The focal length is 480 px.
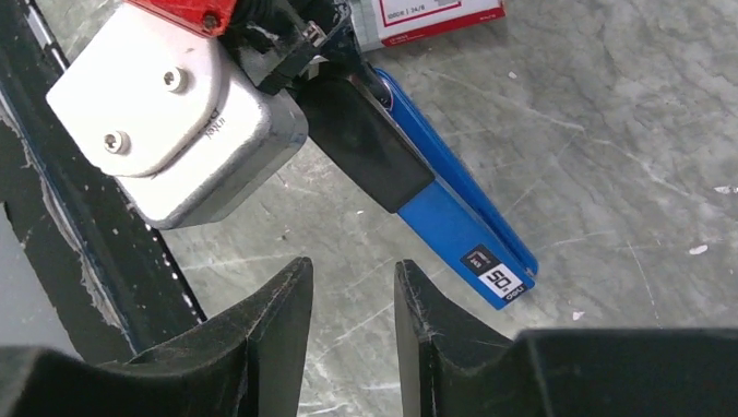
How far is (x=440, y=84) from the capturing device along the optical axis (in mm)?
268

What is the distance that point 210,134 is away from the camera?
0.10 metres

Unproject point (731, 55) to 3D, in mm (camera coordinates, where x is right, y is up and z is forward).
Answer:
(174, 74, 225)

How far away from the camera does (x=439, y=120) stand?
0.27m

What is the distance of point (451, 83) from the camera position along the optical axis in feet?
0.87

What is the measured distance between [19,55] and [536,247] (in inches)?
15.75

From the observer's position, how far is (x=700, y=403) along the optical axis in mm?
31

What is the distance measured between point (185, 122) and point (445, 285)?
204mm

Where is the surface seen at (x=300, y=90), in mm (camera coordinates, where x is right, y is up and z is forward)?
(-26, 46, 184)

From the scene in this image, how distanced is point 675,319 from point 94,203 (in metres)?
0.38

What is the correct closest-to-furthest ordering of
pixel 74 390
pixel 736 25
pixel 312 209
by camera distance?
pixel 74 390 < pixel 736 25 < pixel 312 209

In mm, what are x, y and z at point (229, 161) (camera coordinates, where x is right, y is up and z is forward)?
(-30, 10, 101)

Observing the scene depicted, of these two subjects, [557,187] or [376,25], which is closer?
[557,187]

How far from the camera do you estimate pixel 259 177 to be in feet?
0.39

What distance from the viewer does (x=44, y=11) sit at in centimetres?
35.4

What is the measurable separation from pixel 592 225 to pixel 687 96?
3.04 inches

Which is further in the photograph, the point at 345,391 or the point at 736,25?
the point at 345,391

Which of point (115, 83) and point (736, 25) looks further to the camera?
point (736, 25)

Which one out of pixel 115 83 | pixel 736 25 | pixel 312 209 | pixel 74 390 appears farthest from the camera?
pixel 312 209

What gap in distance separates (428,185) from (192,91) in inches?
4.72

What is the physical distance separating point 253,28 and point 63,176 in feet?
1.06

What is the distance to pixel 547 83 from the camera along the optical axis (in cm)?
25.1

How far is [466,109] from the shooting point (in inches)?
10.42
